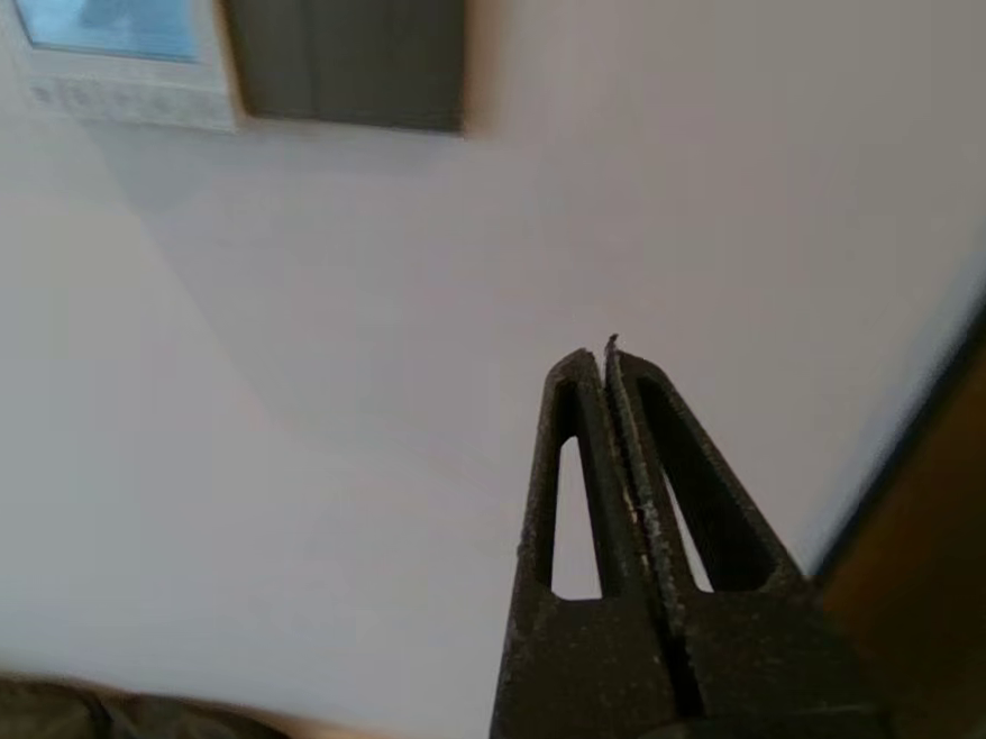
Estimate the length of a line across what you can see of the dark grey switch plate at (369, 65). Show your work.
True span ≈ 9.6 cm
Edge pixels: (236, 65), (464, 65)
Apparent span = 464 − 236 = 228 px
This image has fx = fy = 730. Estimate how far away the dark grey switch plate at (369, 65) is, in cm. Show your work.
Distance = focal length × true span / apparent span = 730 × 9.6 / 228 = 30.7 cm
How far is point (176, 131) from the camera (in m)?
0.326
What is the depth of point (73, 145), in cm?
33.4
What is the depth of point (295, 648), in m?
0.638
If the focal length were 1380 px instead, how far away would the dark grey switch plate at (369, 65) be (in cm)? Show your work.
Distance = focal length × true span / apparent span = 1380 × 9.6 / 228 = 58.1 cm
